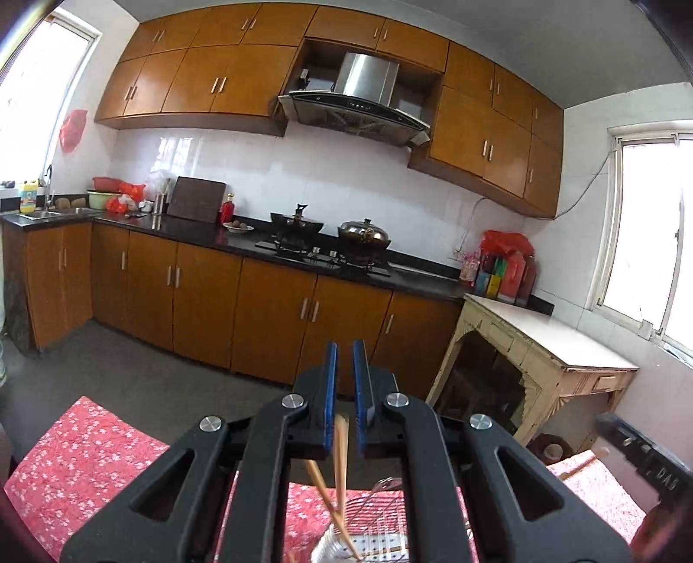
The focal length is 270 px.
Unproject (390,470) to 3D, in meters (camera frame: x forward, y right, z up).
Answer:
(0.956, 0.197, -0.836)

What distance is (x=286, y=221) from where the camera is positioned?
1322 mm

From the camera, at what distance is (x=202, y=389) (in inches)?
45.46

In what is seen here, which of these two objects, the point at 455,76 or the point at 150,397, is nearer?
the point at 150,397

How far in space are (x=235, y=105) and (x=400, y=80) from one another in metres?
1.10

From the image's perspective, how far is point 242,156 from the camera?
5.178 feet

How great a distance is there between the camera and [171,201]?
1.52 meters

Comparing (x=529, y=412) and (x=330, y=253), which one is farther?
(x=330, y=253)

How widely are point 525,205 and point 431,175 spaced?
2.345 feet

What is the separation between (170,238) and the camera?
1130 millimetres

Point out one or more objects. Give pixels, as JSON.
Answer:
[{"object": "wire basket", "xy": [377, 537]}, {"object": "wooden chopstick", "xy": [341, 455]}]

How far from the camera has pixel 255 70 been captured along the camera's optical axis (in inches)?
44.17

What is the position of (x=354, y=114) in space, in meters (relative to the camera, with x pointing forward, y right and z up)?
(1.237, 0.049, 0.897)

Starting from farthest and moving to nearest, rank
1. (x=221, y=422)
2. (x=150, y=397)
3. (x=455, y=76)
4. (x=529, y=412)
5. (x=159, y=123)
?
1. (x=159, y=123)
2. (x=455, y=76)
3. (x=150, y=397)
4. (x=529, y=412)
5. (x=221, y=422)

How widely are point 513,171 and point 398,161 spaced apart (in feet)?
2.56

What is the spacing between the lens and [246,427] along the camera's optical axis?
67 millimetres

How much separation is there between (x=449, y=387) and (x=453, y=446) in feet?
4.39

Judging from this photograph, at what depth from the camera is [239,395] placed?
3.998 ft
